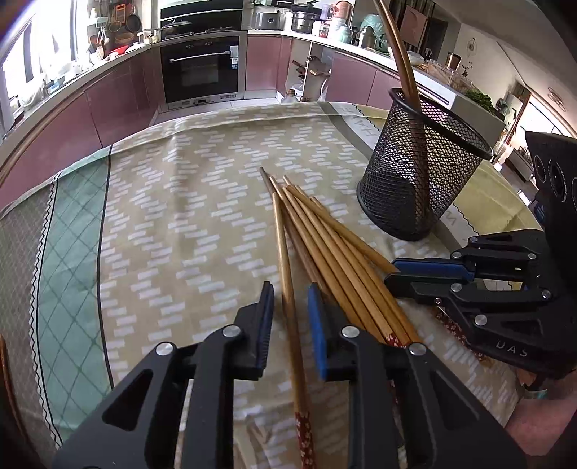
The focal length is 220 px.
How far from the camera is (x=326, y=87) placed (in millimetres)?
1207

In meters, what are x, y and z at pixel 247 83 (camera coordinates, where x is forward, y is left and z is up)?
(1.867, 0.431, 1.540)

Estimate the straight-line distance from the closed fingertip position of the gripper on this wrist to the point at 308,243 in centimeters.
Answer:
3.4

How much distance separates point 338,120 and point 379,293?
235 mm

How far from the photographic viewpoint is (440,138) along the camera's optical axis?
3.87 inches

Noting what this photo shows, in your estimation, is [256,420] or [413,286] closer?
[256,420]

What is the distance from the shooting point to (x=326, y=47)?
1.057 metres

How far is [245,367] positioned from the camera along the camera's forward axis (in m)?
0.065

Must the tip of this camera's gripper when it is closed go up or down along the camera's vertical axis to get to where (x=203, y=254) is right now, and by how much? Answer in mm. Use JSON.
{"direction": "up", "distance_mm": 21}

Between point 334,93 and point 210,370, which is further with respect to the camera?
point 334,93

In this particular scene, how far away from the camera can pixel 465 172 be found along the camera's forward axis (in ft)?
0.356

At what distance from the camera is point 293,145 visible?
224 millimetres

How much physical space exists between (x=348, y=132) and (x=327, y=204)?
139 millimetres

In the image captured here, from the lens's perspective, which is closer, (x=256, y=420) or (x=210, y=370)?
(x=210, y=370)

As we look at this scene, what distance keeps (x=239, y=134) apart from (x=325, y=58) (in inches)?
57.41

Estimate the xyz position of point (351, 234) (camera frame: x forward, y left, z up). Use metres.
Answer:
(0.151, -0.043, -0.001)

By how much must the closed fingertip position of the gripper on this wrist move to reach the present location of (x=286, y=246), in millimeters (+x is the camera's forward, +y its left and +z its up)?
(13, 2, 26)

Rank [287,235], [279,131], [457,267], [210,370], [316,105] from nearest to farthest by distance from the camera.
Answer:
1. [210,370]
2. [457,267]
3. [287,235]
4. [279,131]
5. [316,105]

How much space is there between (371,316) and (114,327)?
0.521 ft

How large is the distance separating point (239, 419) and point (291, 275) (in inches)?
3.65

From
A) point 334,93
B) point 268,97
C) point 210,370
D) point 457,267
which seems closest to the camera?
point 210,370

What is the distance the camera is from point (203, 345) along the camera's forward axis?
2.69 inches

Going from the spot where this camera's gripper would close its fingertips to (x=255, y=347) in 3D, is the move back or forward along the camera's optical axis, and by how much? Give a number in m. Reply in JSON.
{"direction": "back", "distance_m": 0.057}

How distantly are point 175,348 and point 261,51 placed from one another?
7.827 feet

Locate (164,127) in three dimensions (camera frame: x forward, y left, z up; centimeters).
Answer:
(20.2, 14.2, 12.0)

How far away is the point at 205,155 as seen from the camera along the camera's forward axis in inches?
7.67

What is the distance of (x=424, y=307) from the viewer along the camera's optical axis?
13.1cm
